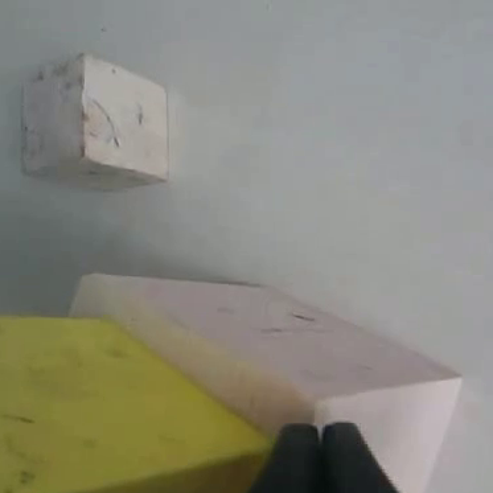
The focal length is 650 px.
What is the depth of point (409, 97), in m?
0.208
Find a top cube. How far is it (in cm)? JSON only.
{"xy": [95, 118], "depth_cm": 24.0}
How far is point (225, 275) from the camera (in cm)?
24.8
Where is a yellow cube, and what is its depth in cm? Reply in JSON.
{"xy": [69, 468], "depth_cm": 9.7}
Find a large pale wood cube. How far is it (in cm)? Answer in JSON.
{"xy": [283, 362], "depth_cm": 14.7}
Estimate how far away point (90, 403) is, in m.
0.117
